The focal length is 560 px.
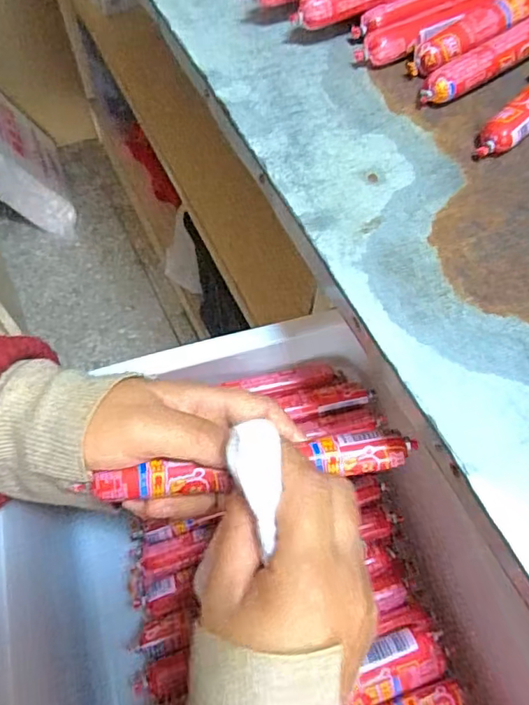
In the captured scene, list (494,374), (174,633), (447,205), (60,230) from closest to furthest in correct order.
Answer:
(494,374)
(447,205)
(174,633)
(60,230)

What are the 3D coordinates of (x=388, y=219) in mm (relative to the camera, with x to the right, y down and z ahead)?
(61, -66, 267)

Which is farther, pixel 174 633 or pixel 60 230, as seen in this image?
pixel 60 230

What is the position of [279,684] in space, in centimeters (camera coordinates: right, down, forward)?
(0.6, 11.8, 21.3)

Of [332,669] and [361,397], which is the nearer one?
[332,669]

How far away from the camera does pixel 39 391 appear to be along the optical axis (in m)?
0.277

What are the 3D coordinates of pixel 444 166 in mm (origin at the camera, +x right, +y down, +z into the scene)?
(97, -100, 286)

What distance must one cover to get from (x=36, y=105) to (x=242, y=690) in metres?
1.408

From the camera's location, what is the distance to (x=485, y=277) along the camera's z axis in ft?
0.833

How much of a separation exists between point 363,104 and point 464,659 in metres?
0.332

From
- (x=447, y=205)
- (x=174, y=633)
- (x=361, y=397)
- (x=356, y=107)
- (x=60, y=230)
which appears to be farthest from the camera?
(x=60, y=230)

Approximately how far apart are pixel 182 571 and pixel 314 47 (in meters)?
0.328

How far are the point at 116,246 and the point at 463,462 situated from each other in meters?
1.134

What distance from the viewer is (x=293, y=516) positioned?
226 millimetres

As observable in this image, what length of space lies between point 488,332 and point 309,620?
0.448ft

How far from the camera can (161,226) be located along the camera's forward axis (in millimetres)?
1210

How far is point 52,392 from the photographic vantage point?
0.275 meters

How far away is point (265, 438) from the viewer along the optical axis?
0.768 ft

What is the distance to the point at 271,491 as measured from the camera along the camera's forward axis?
0.768 feet

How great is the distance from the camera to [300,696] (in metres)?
0.214

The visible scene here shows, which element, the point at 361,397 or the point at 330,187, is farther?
the point at 361,397

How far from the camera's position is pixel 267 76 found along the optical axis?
1.023 feet

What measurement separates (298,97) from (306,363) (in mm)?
176
